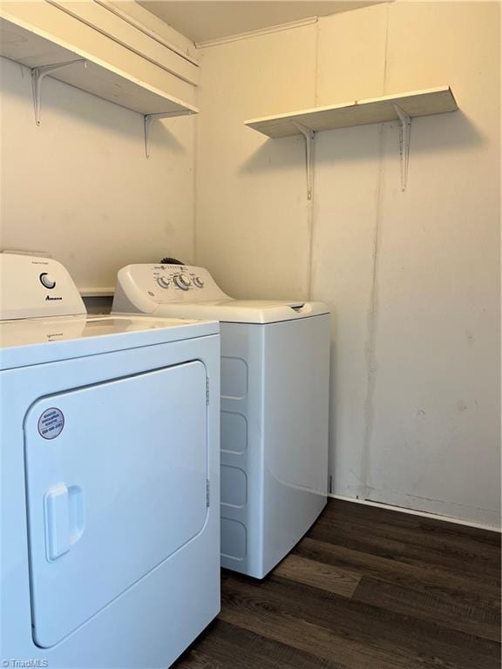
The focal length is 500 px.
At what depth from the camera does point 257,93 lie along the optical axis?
97.2 inches

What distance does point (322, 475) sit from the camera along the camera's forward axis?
2.24 m

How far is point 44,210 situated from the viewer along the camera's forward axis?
1.82m

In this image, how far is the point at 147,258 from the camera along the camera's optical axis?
2.36m

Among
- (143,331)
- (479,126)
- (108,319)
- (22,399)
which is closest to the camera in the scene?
(22,399)

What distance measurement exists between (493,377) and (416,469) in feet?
1.76

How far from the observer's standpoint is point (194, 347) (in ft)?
4.41

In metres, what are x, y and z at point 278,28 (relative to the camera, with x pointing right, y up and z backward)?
(0.13, 1.46, -2.37)

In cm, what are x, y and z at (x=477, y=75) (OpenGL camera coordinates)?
(91, 104, -200)

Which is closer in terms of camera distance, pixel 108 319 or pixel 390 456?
pixel 108 319

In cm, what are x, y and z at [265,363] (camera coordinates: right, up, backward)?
(5, -10, -168)

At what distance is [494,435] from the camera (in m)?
2.09

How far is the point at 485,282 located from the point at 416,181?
52 centimetres

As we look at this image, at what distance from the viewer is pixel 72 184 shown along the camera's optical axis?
1.93 meters

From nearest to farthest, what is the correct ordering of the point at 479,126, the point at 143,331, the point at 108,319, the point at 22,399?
the point at 22,399, the point at 143,331, the point at 108,319, the point at 479,126

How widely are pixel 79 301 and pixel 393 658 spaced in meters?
1.46

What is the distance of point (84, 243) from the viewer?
200cm

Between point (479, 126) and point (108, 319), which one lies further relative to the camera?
point (479, 126)

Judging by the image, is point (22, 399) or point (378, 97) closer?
point (22, 399)

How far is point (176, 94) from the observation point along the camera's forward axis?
2459mm

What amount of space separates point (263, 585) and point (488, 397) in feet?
3.89

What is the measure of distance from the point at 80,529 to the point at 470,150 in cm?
199
